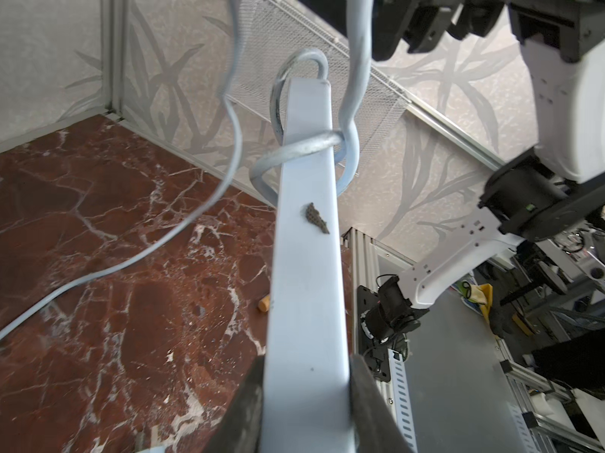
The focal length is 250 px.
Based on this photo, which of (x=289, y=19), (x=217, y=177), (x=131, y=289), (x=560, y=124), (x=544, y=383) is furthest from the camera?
(x=544, y=383)

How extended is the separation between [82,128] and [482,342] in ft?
3.798

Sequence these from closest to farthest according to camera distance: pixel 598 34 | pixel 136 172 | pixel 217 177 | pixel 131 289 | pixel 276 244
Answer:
1. pixel 276 244
2. pixel 598 34
3. pixel 131 289
4. pixel 136 172
5. pixel 217 177

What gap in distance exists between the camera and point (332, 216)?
102 millimetres

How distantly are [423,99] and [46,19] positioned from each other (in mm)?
746

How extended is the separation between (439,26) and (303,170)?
0.254 ft

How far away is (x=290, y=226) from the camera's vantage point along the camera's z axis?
0.101 m

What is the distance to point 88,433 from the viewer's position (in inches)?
11.31

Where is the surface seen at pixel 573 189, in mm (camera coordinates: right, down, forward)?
(322, -41, 291)

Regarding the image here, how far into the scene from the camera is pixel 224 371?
15.30 inches

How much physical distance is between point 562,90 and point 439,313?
669mm

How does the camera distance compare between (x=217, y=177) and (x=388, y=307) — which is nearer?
(x=388, y=307)

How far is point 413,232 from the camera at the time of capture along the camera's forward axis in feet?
2.621

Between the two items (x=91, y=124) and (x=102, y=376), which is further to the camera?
(x=91, y=124)

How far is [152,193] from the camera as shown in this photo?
53.8 cm

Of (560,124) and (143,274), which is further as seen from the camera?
(143,274)

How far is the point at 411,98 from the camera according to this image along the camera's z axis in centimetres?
55.4

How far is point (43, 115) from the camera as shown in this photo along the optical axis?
531mm

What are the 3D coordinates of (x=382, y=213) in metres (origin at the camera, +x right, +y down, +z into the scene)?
(0.248, -0.036, 0.775)

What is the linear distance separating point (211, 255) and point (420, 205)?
586mm

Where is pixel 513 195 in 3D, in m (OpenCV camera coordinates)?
(0.283, -0.039, 0.332)

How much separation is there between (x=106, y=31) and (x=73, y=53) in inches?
3.45

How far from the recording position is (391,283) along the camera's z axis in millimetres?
492
